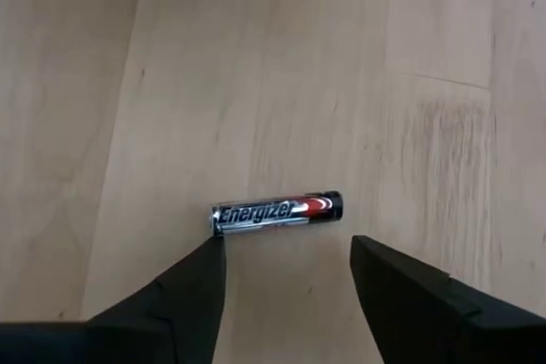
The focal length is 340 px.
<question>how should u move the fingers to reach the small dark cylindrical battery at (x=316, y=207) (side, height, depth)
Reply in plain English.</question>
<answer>In the end effector's own frame, reaching the small dark cylindrical battery at (x=316, y=207) takes a move of 0.010 meters to the right, 0.012 meters up and 0.005 meters forward.</answer>
